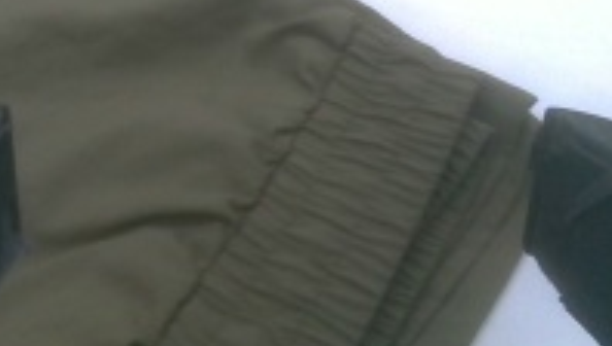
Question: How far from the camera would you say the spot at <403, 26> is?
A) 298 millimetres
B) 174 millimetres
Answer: A) 298 millimetres

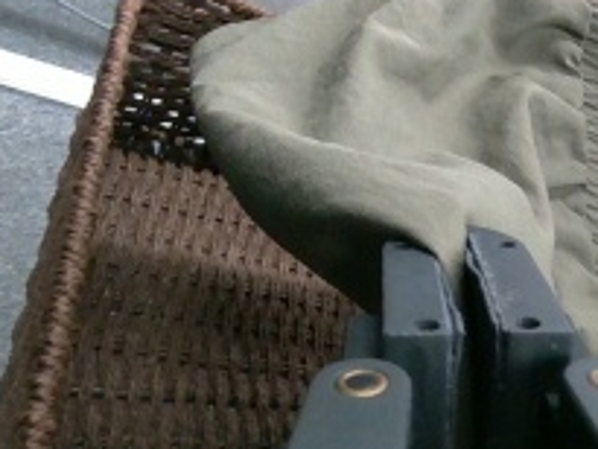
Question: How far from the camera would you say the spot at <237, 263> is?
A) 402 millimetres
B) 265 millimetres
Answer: A) 402 millimetres

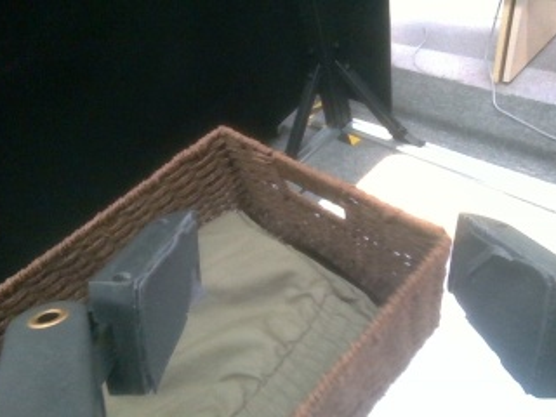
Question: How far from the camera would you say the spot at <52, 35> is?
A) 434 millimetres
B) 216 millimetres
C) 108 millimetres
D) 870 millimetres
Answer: D) 870 millimetres

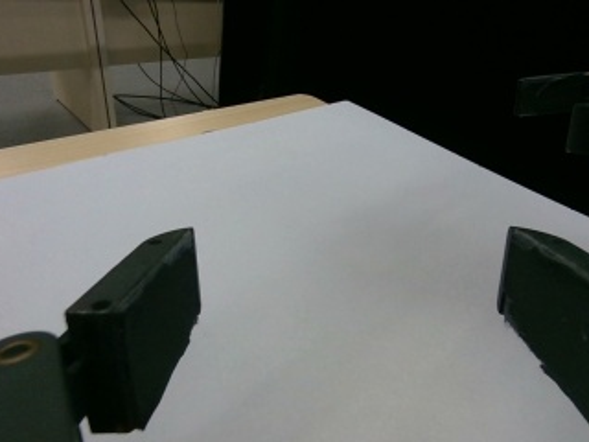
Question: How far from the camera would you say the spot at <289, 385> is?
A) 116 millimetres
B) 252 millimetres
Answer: B) 252 millimetres

